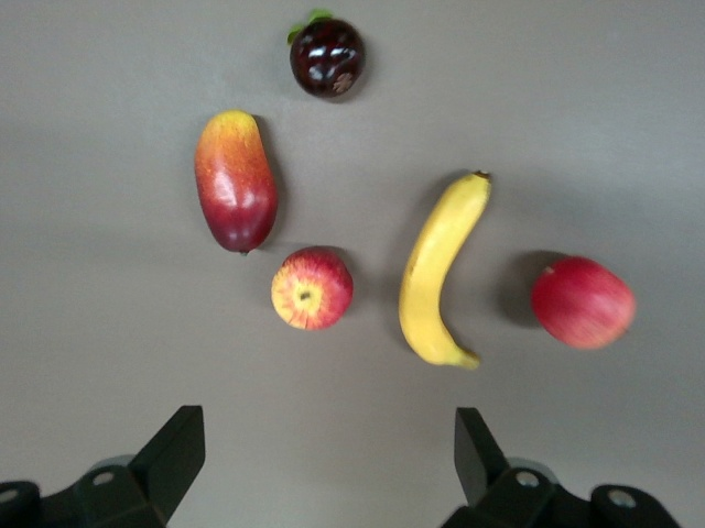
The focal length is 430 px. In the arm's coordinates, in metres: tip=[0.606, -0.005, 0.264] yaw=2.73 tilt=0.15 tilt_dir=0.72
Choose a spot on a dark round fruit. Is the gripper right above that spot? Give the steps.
Dark round fruit: pixel (326, 57)
Spot straight below the gripper: (362, 272)
Gap right in the image ≈ -0.021 m
Gap up in the image ≈ 0.184 m
Image right, in the arm's axes = (cos(yaw), sin(yaw)) = (cos(2.73), sin(2.73)) = (-0.916, 0.400)
Image up, in the arm's axes = (-sin(yaw), cos(yaw)) = (-0.400, -0.916)
Move = gap right * image right + gap up * image up = -0.021 * (-0.916, 0.400) + 0.184 * (-0.400, -0.916) = (-0.054, -0.177) m
New position = tip + move = (0.606, -0.005) + (-0.054, -0.177) = (0.552, -0.182) m
Distance to move = sqrt((-0.054)^2 + (-0.177)^2) = 0.185 m
Lined up (within 0.02 m)? 0.185 >= 0.02, so no
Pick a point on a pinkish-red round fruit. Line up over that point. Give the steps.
Pinkish-red round fruit: pixel (584, 305)
Spot straight below the gripper: (362, 272)
Gap right in the image ≈ 0.182 m
Gap up in the image ≈ -0.012 m
Image right, in the arm's axes = (cos(yaw), sin(yaw)) = (cos(2.73), sin(2.73)) = (-0.916, 0.400)
Image up, in the arm's axes = (-sin(yaw), cos(yaw)) = (-0.400, -0.916)
Move = gap right * image right + gap up * image up = 0.182 * (-0.916, 0.400) + (-0.012) * (-0.400, -0.916) = (-0.162, 0.084) m
New position = tip + move = (0.606, -0.005) + (-0.162, 0.084) = (0.444, 0.079) m
Distance to move = sqrt((-0.162)^2 + 0.084^2) = 0.182 m
Already lined up (within 0.02 m)? 0.182 >= 0.02, so no
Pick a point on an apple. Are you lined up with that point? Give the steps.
Apple: pixel (312, 285)
Spot straight below the gripper: (362, 272)
Gap right in the image ≈ -0.040 m
Gap up in the image ≈ 0.004 m
Image right, in the arm's axes = (cos(yaw), sin(yaw)) = (cos(2.73), sin(2.73)) = (-0.916, 0.400)
Image up, in the arm's axes = (-sin(yaw), cos(yaw)) = (-0.400, -0.916)
Move = gap right * image right + gap up * image up = -0.040 * (-0.916, 0.400) + 0.004 * (-0.400, -0.916) = (0.035, -0.020) m
New position = tip + move = (0.606, -0.005) + (0.035, -0.020) = (0.641, -0.025) m
Distance to move = sqrt(0.035^2 + (-0.020)^2) = 0.040 m
Lined up (within 0.02 m)? 0.040 >= 0.02, so no
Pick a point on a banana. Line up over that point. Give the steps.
Banana: pixel (456, 213)
Spot straight below the gripper: (362, 272)
Gap right in the image ≈ 0.083 m
Gap up in the image ≈ 0.060 m
Image right, in the arm's axes = (cos(yaw), sin(yaw)) = (cos(2.73), sin(2.73)) = (-0.916, 0.400)
Image up, in the arm's axes = (-sin(yaw), cos(yaw)) = (-0.400, -0.916)
Move = gap right * image right + gap up * image up = 0.083 * (-0.916, 0.400) + 0.060 * (-0.400, -0.916) = (-0.100, -0.022) m
New position = tip + move = (0.606, -0.005) + (-0.100, -0.022) = (0.506, -0.027) m
Distance to move = sqrt((-0.100)^2 + (-0.022)^2) = 0.102 m
Already lined up (within 0.02 m)? 0.102 >= 0.02, so no
